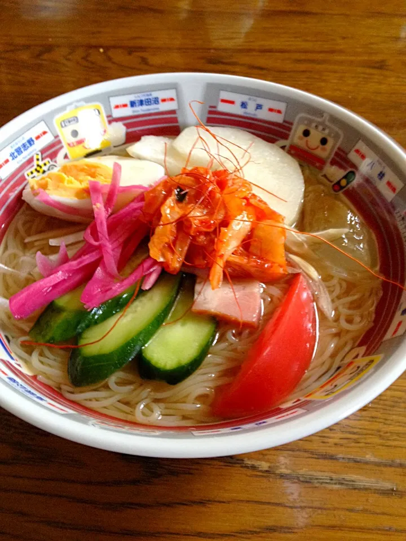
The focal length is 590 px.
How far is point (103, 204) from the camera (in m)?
0.26
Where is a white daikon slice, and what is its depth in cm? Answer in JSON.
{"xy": [252, 163], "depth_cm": 28.6}
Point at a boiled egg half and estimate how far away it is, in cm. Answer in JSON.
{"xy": [78, 184], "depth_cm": 27.3}
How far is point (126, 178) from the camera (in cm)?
27.8
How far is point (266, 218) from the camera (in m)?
0.26
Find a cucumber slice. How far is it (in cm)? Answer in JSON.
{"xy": [122, 335], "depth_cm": 23.4}
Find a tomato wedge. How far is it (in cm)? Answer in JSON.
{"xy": [274, 358], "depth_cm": 23.0}
